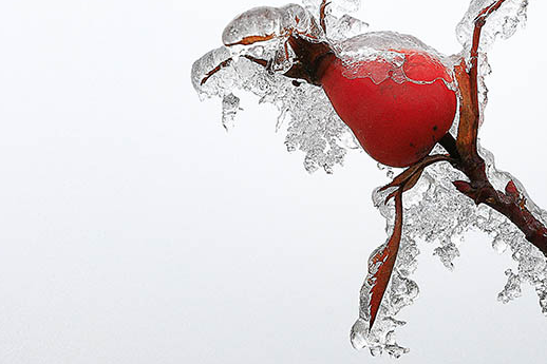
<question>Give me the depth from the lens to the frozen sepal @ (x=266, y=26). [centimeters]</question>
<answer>Around 17.6 centimeters.</answer>
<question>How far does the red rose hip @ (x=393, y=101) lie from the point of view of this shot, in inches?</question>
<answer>Around 6.8 inches.</answer>
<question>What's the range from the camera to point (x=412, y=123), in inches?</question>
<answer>Around 6.8 inches.</answer>
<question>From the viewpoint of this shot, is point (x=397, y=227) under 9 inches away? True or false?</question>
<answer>True.</answer>
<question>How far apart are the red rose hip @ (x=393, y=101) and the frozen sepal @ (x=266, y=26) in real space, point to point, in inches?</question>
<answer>Around 0.7 inches.</answer>
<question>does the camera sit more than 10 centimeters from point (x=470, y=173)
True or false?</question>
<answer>True.</answer>
